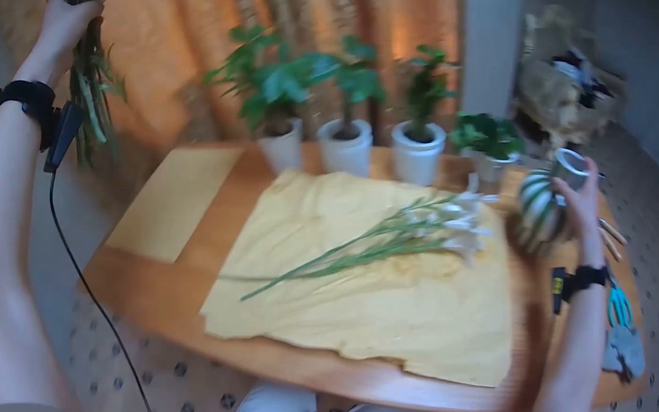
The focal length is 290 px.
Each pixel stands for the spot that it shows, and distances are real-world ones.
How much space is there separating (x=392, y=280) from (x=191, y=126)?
93.8 centimetres

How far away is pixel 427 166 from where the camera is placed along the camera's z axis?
0.60 meters

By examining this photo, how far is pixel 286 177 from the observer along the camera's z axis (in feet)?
2.04

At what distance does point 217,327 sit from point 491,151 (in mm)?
611

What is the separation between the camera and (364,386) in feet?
1.13

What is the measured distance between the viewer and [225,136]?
3.638 ft

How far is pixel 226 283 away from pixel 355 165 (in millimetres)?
357

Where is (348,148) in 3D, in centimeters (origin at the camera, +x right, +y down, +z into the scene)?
(4.2, -12.3, 61.5)

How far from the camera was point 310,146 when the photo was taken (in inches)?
27.05

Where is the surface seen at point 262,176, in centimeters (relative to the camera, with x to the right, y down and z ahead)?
(-17.1, -7.7, 73.4)

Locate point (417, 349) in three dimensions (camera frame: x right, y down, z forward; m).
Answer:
(0.133, 0.205, 0.374)

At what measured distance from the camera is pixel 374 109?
1259mm

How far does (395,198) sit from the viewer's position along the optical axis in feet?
1.81

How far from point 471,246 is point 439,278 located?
0.08 m

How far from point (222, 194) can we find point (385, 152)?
0.41 m

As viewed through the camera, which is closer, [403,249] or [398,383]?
[398,383]

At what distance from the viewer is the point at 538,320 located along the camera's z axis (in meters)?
0.38

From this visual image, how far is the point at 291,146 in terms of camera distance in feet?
2.08

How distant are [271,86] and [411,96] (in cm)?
26.6

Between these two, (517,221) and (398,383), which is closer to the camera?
(398,383)
